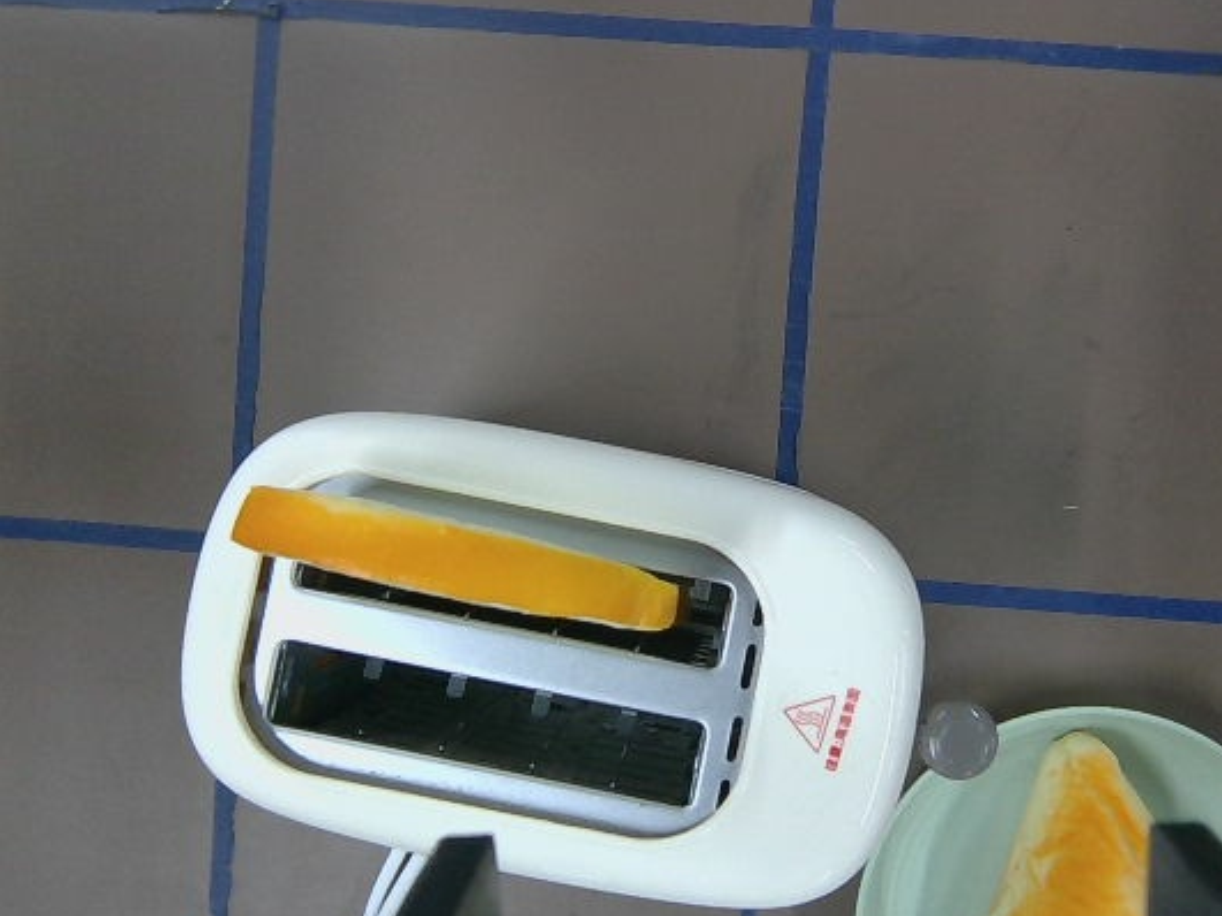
Question: Width across the white two-slot toaster, please. Give it in m.
Answer: 0.128 meters

Question: how long the white two-slot toaster in real life
Give it in m.
Answer: 0.217 meters

Question: From where this photo was taken, how far away is the white two-slot toaster (m)?
Answer: 0.314 meters

